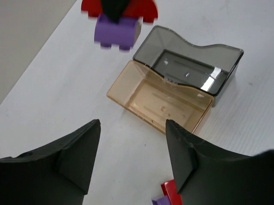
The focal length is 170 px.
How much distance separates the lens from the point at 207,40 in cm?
32.9

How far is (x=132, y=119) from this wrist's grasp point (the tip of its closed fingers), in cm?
18.3

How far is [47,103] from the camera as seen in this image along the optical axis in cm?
43.8

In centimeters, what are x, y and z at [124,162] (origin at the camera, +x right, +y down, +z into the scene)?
(-2.6, 10.6, 30.8)

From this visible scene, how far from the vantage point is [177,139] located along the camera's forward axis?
0.105 m

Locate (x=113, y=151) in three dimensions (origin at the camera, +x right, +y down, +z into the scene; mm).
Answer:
(-48, 90, 324)

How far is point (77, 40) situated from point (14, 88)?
25.8cm

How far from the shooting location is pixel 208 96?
22.9 centimetres

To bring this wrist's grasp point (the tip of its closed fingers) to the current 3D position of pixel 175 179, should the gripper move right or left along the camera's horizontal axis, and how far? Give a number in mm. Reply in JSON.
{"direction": "right", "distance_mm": 31}

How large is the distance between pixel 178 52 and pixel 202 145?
0.287m

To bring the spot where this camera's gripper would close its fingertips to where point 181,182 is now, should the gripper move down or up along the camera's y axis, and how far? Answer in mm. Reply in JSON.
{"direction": "down", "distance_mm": 29}

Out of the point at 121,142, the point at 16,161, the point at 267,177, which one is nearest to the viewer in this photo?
the point at 267,177

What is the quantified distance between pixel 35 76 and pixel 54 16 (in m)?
0.203

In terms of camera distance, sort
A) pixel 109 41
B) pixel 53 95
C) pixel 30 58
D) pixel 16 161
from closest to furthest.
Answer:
pixel 16 161 → pixel 109 41 → pixel 53 95 → pixel 30 58

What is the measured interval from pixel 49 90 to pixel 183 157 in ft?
1.497

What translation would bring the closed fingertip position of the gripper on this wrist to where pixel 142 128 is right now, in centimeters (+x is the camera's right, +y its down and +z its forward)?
(1.4, 2.8, 16.8)

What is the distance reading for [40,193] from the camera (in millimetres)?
64

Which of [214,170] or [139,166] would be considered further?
[139,166]

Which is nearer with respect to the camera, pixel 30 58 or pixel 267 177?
pixel 267 177

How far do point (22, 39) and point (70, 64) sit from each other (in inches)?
7.00

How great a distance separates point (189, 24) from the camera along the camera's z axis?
0.358m

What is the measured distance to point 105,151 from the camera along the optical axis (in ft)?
1.086

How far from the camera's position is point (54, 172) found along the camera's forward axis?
71 mm

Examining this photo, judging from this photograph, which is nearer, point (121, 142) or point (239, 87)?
point (239, 87)

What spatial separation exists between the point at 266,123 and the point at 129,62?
0.237m

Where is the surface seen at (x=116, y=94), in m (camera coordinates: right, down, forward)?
(-0.041, -0.020, 0.310)

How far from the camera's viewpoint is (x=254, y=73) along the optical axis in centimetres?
27.7
